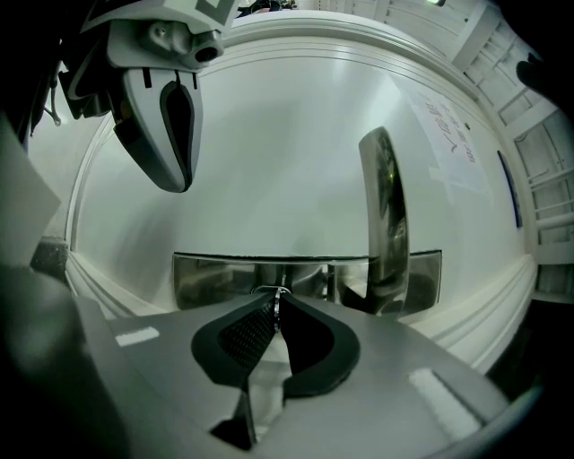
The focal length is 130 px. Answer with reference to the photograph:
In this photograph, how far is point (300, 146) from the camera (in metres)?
0.148

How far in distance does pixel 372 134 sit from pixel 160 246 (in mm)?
251

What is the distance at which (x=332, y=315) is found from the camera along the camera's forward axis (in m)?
0.067

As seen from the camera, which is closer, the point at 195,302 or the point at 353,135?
the point at 195,302

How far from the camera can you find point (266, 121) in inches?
6.24

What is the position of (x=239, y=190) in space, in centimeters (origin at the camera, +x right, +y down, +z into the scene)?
(-5.3, -4.1, 14.5)

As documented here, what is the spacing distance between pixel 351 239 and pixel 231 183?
0.474 ft

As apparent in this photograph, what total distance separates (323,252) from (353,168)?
3.94 inches

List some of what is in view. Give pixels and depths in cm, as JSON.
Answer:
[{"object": "thin metal key", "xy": [276, 305], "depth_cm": 9.8}, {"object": "handle", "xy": [384, 215], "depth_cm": 6.5}, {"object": "shiny lock plate", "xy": [215, 278], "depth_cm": 12.2}]

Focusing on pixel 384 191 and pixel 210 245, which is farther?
pixel 210 245

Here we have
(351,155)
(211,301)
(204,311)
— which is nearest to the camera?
(204,311)

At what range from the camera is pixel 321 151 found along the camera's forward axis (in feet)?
0.475

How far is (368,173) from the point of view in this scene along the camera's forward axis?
0.246ft

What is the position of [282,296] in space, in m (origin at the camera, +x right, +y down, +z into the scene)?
(-0.003, 0.055, 0.099)

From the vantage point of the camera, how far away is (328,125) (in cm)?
15.0

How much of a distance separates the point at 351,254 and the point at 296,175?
0.100 m

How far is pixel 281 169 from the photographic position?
0.145 m

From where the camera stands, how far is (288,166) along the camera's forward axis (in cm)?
14.5
